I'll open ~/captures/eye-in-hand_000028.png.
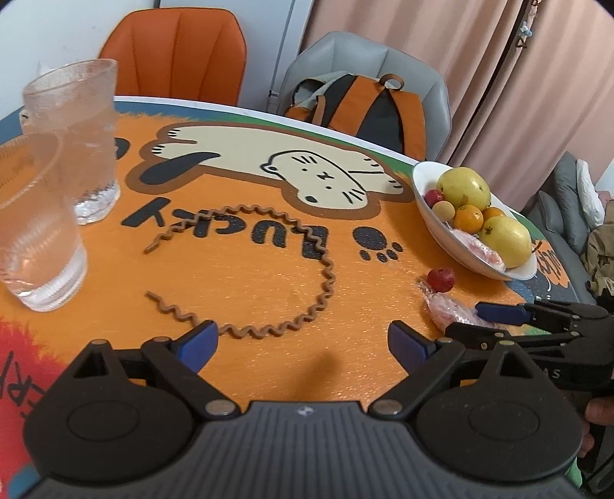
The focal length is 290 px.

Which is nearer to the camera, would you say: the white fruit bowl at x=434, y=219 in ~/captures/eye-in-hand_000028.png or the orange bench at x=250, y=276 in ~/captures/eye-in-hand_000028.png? The orange bench
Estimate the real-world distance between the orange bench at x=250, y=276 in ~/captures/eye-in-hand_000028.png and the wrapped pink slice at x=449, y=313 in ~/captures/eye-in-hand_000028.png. Around 0.162 meters
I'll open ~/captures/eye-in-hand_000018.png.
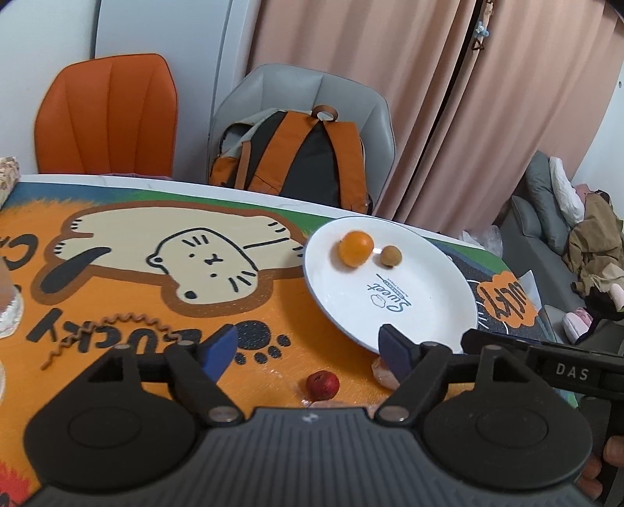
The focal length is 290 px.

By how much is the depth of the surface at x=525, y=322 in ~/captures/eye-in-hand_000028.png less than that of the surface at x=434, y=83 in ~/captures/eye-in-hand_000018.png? 0.971 meters
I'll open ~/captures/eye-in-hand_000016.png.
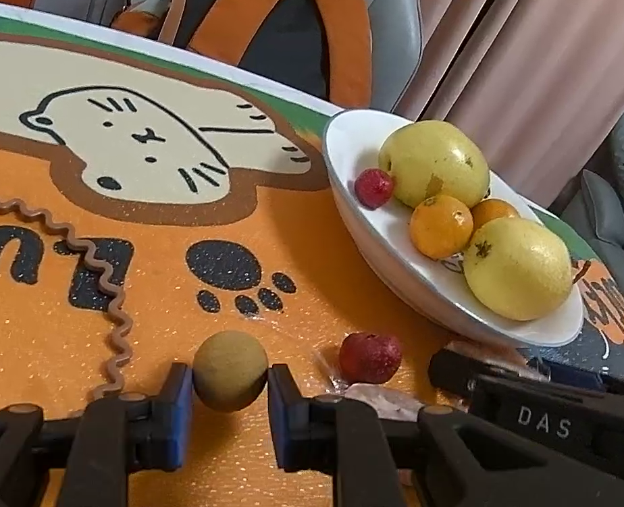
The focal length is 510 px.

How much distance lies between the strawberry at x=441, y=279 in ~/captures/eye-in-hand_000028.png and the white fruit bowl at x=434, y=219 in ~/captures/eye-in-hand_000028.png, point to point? Around 0.064 meters
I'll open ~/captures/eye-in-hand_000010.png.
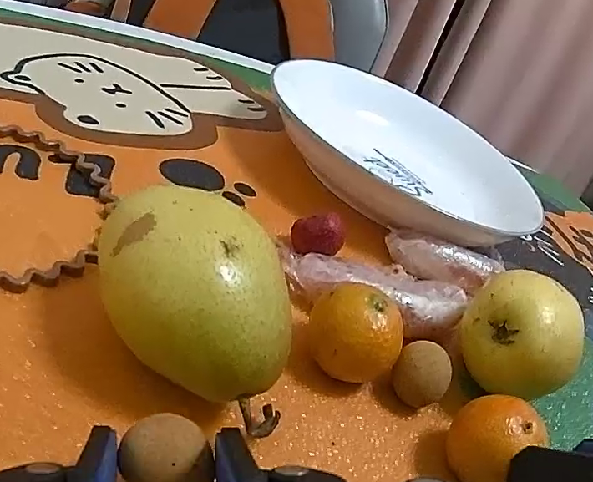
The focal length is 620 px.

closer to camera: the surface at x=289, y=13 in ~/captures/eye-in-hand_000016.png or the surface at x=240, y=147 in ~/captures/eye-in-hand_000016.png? The surface at x=240, y=147 in ~/captures/eye-in-hand_000016.png
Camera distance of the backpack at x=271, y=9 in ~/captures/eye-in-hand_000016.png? Around 0.613 meters
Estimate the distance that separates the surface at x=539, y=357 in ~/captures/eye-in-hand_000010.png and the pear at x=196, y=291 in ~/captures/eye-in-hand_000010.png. Around 0.156 meters
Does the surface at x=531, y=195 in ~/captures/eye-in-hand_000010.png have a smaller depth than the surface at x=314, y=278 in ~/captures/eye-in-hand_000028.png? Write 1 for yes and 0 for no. 0
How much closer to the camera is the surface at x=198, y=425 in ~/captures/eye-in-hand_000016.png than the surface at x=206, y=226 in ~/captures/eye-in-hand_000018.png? 0.174 meters
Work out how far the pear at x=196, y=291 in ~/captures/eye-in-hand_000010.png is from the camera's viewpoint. Around 0.184 meters
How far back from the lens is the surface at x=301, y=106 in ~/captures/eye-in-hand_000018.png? Around 0.702 meters
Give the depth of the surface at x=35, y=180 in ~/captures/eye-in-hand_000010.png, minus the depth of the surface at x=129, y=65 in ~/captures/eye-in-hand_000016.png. -0.051 meters
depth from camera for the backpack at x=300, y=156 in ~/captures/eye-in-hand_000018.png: Around 0.620 meters
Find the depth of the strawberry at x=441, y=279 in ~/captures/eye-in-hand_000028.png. Around 0.232 meters
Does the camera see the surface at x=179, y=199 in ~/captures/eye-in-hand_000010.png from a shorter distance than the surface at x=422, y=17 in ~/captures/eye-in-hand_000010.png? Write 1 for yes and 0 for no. 1
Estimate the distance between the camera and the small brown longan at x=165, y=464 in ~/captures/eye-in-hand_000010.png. Around 0.126 meters
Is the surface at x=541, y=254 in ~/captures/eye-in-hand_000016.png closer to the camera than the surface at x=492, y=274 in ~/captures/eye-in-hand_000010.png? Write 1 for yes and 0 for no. 1
